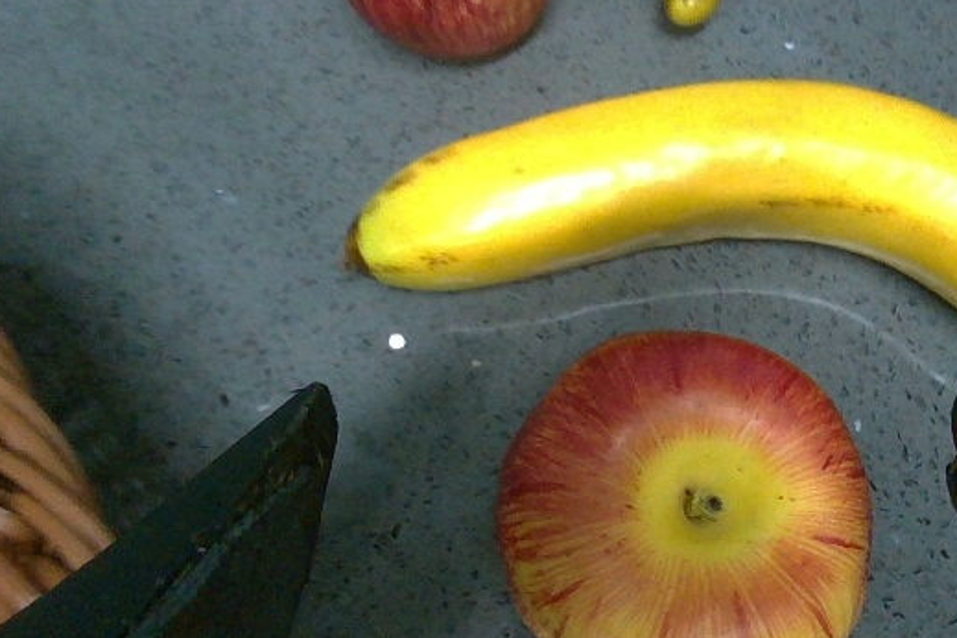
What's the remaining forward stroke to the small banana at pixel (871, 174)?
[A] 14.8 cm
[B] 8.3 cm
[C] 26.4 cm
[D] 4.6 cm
B

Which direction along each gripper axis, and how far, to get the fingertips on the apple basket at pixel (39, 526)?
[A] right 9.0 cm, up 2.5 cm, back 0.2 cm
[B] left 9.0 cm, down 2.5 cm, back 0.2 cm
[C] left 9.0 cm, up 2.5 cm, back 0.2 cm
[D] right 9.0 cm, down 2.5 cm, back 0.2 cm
B

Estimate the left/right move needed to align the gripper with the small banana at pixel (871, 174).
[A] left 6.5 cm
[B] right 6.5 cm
B

